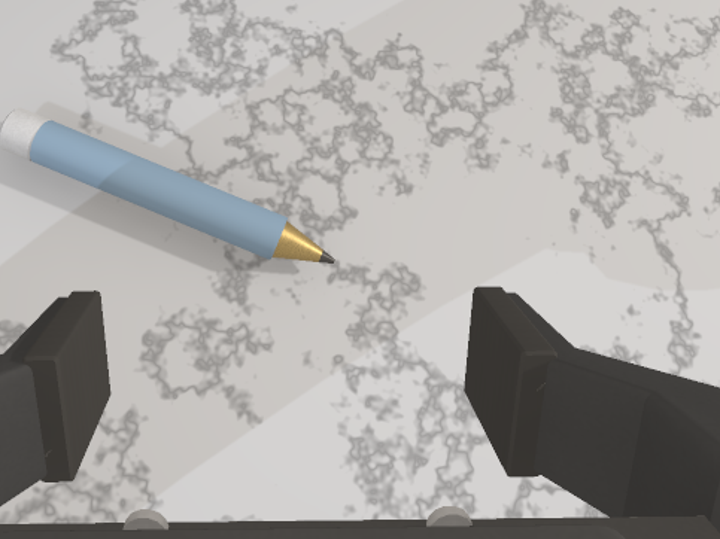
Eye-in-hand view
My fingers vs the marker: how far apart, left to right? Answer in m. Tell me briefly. 0.050 meters to the left, approximately.
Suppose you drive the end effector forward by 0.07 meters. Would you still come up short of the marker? Yes.
